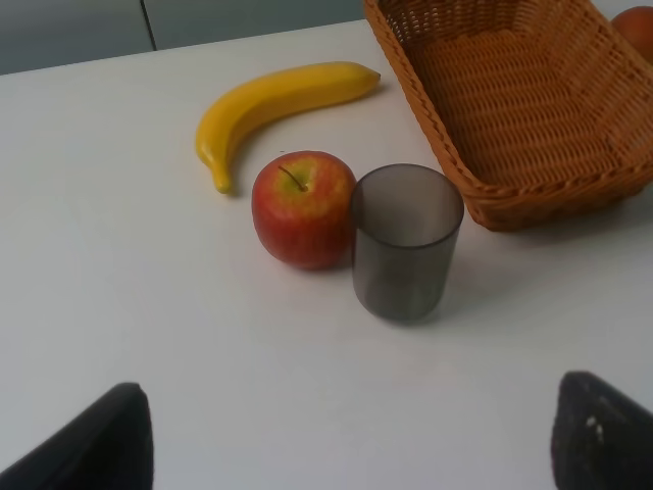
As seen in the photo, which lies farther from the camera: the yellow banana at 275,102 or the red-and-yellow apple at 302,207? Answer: yellow banana
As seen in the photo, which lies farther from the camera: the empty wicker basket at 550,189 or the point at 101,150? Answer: point at 101,150
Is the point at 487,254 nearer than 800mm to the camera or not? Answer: yes
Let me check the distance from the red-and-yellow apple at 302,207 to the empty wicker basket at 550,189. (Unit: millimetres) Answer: 166
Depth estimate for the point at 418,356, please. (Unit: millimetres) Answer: 416
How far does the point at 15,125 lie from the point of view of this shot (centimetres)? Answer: 55.1
